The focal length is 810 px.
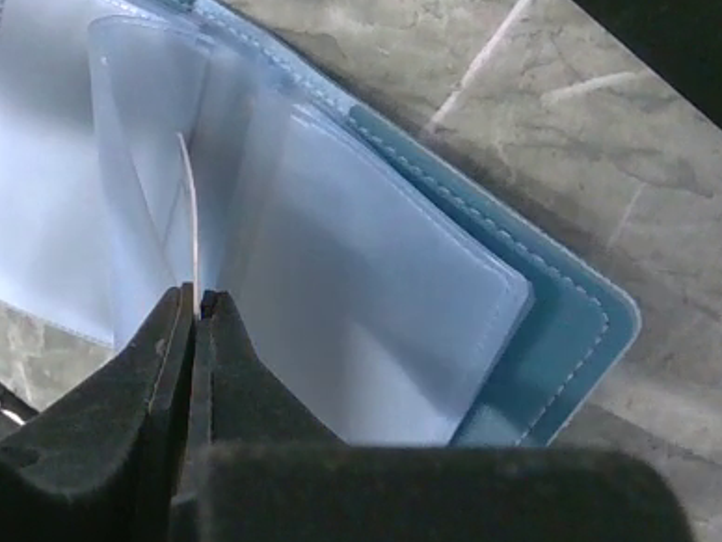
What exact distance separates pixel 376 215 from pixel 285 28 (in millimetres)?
39

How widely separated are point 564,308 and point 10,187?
0.442 ft

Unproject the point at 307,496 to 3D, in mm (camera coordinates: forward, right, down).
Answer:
(33, -2, 9)

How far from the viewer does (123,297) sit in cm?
19.3

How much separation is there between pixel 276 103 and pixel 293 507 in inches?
5.09

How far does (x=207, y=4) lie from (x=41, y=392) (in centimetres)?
16.3

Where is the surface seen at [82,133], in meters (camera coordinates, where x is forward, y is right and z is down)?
(0.178, -0.064, -0.032)

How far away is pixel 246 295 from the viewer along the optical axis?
0.579ft

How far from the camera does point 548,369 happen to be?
0.511ft

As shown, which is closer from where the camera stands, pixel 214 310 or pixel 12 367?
pixel 214 310

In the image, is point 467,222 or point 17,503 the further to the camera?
point 467,222

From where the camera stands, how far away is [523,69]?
0.440ft

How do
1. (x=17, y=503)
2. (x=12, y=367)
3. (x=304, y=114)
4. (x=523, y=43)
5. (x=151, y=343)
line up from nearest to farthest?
(x=17, y=503) → (x=151, y=343) → (x=523, y=43) → (x=304, y=114) → (x=12, y=367)

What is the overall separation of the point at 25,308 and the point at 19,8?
0.086 meters

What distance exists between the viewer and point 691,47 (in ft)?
0.382

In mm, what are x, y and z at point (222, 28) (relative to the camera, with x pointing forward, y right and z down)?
(155, -27, -48)

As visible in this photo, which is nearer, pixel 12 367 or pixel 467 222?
pixel 467 222

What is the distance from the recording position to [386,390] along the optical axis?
17.1 cm

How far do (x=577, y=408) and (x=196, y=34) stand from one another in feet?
0.331

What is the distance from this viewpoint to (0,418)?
0.283m

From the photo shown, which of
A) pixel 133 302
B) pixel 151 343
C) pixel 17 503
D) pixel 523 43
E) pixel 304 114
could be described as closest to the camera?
pixel 17 503

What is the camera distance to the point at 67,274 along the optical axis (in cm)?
20.3

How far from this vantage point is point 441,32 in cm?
13.7
